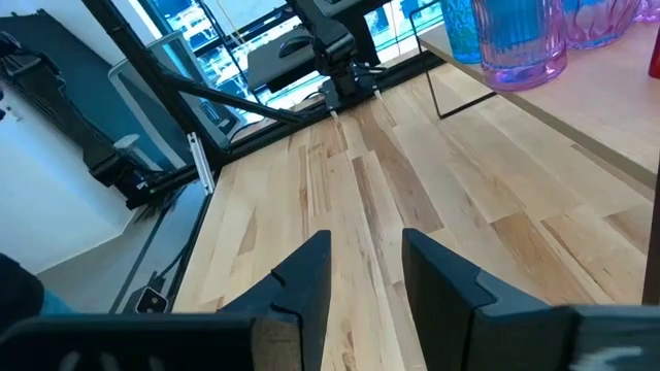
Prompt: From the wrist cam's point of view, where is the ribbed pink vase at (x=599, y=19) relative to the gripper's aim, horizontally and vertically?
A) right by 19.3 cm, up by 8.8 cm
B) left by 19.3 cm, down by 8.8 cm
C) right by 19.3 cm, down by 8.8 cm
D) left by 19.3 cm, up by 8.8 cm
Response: A)

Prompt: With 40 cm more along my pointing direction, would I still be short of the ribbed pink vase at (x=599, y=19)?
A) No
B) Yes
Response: A)

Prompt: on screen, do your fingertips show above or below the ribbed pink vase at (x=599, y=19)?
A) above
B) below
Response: B)

